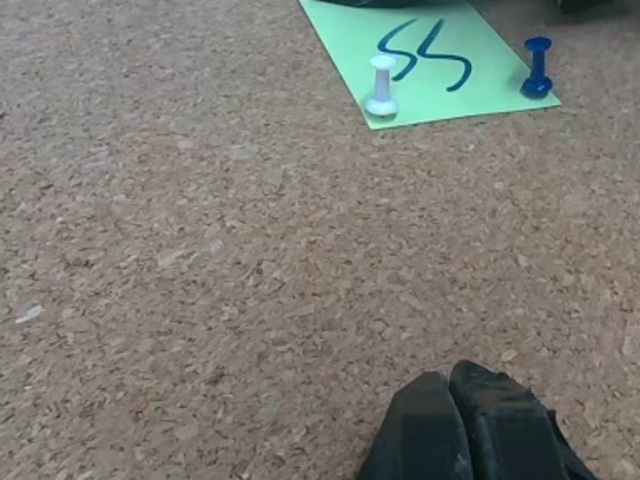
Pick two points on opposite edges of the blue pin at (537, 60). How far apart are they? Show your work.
Real size ≈ 1.5 cm
Endpoints: (537, 37), (537, 97)
Apparent size = 97 - 37 = 60 px
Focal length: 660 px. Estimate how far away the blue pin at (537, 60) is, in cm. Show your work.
Depth = focal length × real size / apparent size = 660 × 1.5 / 60 = 16.5 cm
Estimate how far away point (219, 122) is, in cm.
15.1
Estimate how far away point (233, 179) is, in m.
0.138
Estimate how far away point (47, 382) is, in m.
0.103
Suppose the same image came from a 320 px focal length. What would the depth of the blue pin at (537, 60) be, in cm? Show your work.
Depth = focal length × real size / apparent size = 320 × 1.5 / 60 = 8.0 cm
